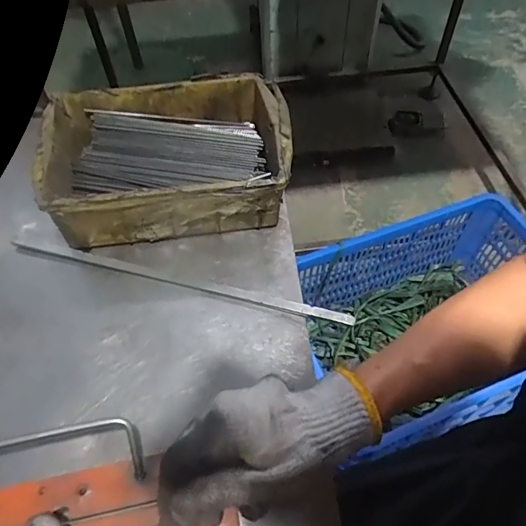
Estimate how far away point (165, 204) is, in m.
0.453
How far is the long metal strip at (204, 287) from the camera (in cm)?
44.7
